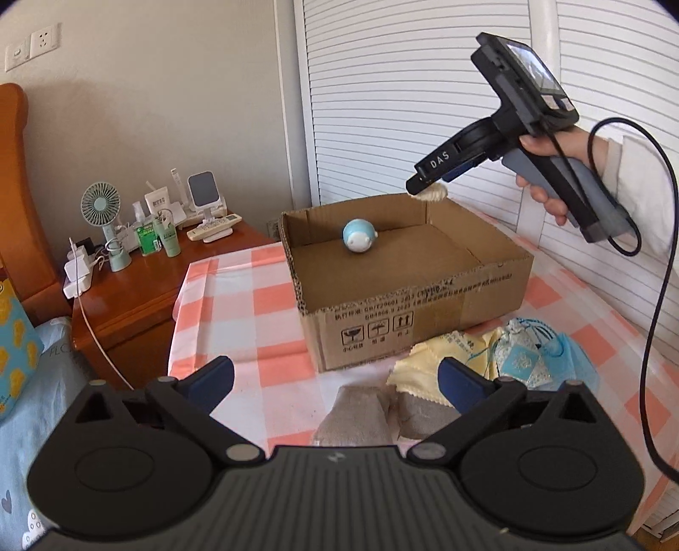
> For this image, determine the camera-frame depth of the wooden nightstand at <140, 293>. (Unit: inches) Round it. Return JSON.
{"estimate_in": 21}
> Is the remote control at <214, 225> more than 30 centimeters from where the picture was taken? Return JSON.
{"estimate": true}
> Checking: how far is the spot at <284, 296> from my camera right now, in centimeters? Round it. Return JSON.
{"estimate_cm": 40}
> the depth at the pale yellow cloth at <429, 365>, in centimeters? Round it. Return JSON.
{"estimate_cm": 26}
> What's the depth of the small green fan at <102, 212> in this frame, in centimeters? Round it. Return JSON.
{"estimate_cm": 55}
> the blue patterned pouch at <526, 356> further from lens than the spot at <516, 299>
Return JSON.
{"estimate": false}
